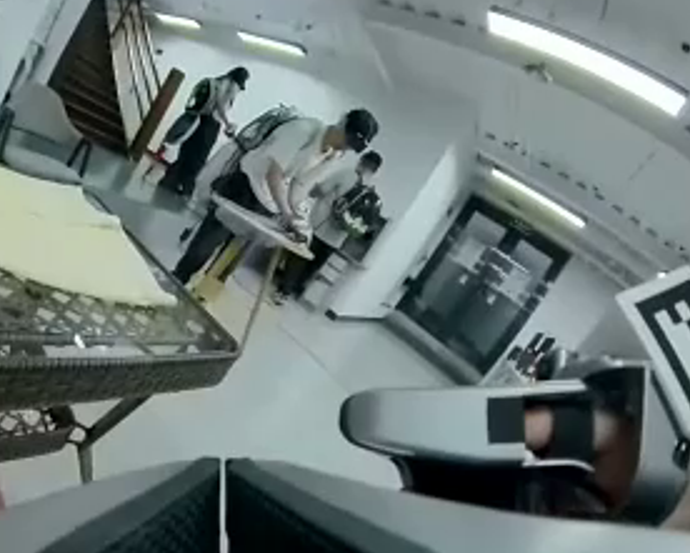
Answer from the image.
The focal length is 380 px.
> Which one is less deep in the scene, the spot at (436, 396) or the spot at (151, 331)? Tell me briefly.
The spot at (436, 396), by the look of it.
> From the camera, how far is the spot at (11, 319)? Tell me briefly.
Its depth is about 27 centimeters.
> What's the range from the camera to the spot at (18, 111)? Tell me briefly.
It's 129 centimeters away.
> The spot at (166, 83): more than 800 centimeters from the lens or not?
No
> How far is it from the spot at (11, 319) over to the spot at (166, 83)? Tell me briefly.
Just about 450 centimeters.
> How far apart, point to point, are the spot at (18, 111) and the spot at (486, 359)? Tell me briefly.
646 centimeters or so.
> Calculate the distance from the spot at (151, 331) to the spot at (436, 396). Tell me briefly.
Around 40 centimeters.
